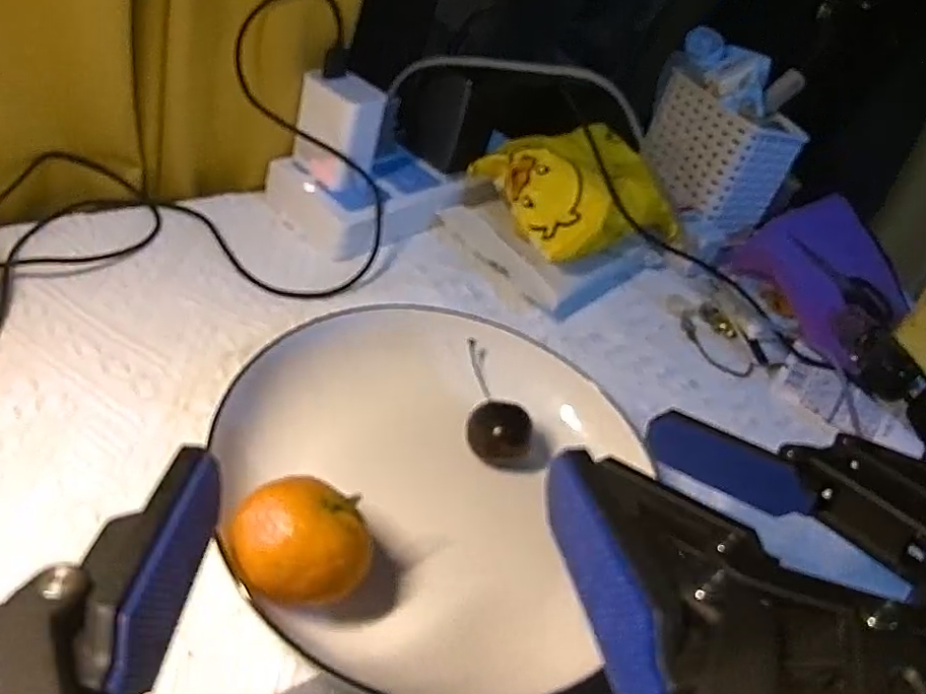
- Is the smaller orange fruit near x=301, y=539's pixel column index in the image higher than the dark fruit near x=498, y=429's?
= no
- In image coordinates where x increases rightward, what sign, positive or negative, does the horizontal displacement from the smaller orange fruit near x=301, y=539 to the dark fruit near x=498, y=429 have?
= positive
